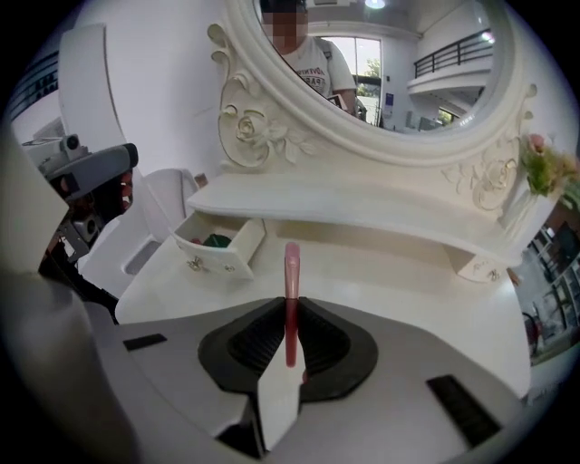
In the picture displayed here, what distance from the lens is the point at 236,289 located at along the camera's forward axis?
0.653 ft

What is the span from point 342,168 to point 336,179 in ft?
0.083

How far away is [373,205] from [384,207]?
0.058 ft

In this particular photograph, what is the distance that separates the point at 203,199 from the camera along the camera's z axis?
22.8cm

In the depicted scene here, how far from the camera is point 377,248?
0.235m

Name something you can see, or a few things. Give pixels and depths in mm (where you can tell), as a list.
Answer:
- stick (290,272)
- open drawer (221,259): 172 mm

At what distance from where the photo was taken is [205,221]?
26.2cm

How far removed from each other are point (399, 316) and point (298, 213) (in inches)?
8.16

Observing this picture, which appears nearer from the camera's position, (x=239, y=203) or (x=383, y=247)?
(x=239, y=203)

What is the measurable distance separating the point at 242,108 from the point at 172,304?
1.230 feet

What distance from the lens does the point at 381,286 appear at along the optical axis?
0.183 metres

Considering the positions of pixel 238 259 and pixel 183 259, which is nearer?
pixel 238 259

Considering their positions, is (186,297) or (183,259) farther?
(183,259)

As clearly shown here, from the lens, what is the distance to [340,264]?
0.220m

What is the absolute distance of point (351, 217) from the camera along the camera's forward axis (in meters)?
0.167

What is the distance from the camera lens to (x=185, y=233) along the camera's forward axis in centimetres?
22.3

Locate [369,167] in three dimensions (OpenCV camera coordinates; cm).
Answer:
(13.6, -11.1, 21.0)

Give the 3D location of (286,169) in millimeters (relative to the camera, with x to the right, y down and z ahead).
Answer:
(-11, -123, 265)
